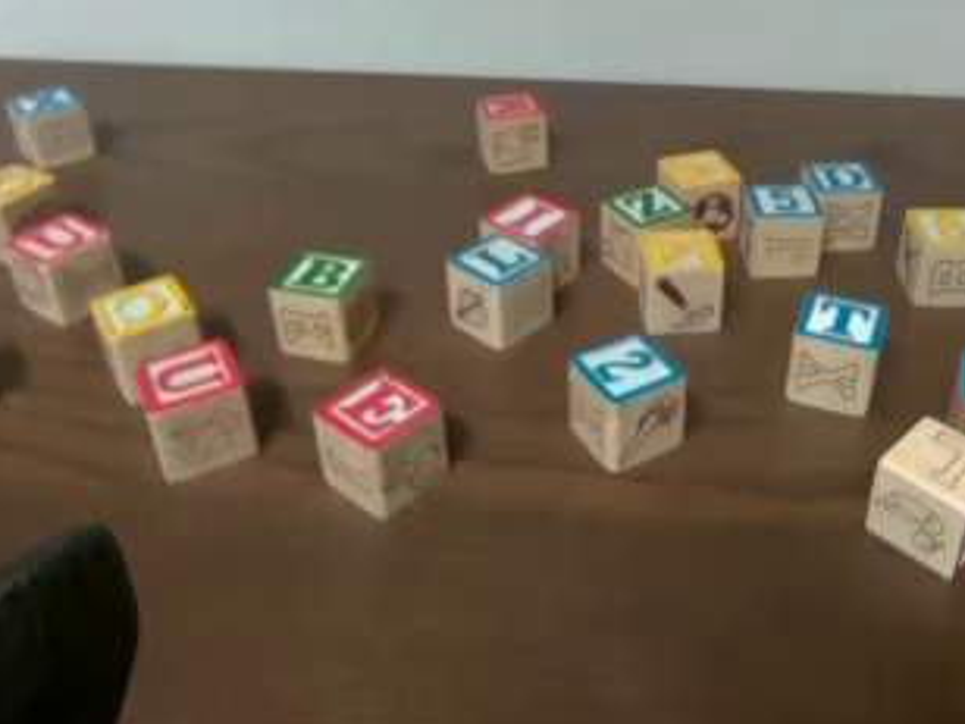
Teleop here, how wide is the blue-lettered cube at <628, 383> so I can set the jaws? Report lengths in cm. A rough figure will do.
4 cm
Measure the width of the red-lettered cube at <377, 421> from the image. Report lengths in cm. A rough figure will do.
4 cm
